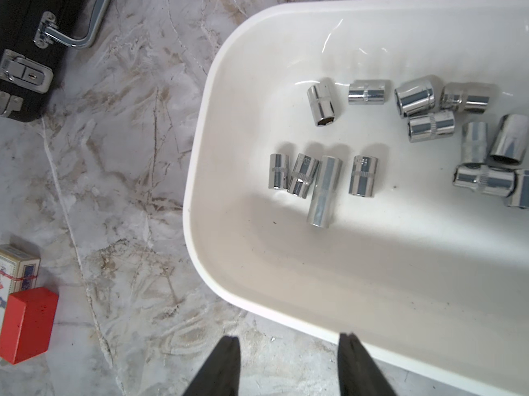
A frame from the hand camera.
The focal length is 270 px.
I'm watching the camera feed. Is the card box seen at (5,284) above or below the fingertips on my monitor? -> In the picture, the card box seen at (5,284) is above the fingertips.
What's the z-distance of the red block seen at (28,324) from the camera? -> Estimated at 271mm.
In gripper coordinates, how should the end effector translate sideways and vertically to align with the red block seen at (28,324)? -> Shift 261mm left and 142mm down.
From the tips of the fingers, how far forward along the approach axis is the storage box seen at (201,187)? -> Approximately 97mm.
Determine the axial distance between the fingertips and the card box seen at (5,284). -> About 155mm along the axis.
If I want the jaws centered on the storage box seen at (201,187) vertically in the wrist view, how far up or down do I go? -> Target offset 12mm up.
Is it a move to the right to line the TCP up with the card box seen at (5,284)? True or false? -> false
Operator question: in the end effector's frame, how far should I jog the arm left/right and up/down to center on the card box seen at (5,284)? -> Go 305mm left and 124mm down.
